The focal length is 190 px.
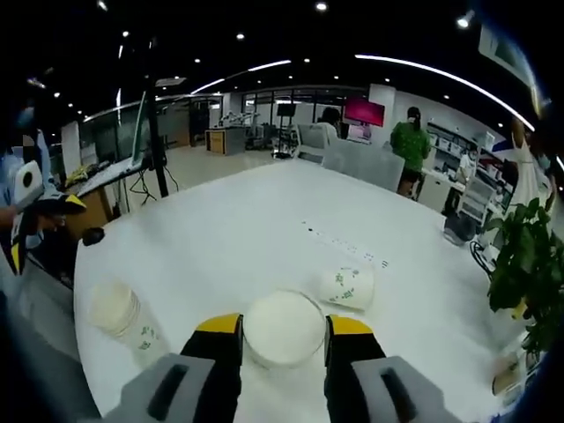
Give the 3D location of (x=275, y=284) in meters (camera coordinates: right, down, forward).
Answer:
(-0.013, 0.099, 0.313)

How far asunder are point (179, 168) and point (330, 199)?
4156 millimetres

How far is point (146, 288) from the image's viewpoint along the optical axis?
26.4cm

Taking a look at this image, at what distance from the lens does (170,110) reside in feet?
14.582

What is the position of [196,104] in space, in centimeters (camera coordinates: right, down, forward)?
(-304.6, -431.6, 491.6)

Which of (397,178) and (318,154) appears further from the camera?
(318,154)

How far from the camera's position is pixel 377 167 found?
85.3 cm

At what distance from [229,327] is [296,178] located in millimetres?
780

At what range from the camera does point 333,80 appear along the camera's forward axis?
4117mm

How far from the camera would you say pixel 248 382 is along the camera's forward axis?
0.547 feet

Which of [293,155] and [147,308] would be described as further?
[293,155]

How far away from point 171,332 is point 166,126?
6763 millimetres

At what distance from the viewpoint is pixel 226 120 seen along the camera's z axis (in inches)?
186.32

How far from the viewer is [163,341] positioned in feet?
0.626

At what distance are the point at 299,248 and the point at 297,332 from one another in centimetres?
29.5

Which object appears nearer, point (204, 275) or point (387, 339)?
point (387, 339)

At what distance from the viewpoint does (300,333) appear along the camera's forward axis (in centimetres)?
10.6
